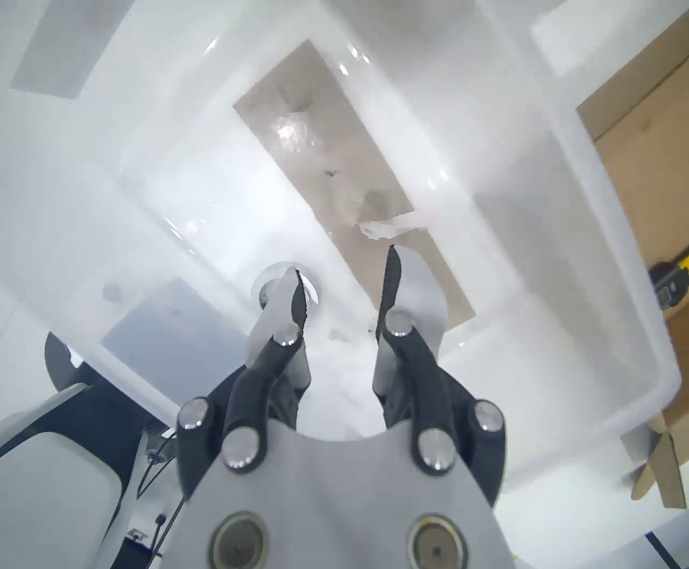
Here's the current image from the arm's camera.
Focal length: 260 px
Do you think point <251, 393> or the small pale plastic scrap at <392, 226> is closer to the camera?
point <251, 393>
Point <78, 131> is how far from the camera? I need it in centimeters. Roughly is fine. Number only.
16
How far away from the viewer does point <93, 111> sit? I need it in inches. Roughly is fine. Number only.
6
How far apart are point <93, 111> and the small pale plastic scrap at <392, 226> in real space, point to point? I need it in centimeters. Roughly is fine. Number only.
21
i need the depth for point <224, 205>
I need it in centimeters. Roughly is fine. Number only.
17
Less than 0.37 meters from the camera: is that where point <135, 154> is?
Yes
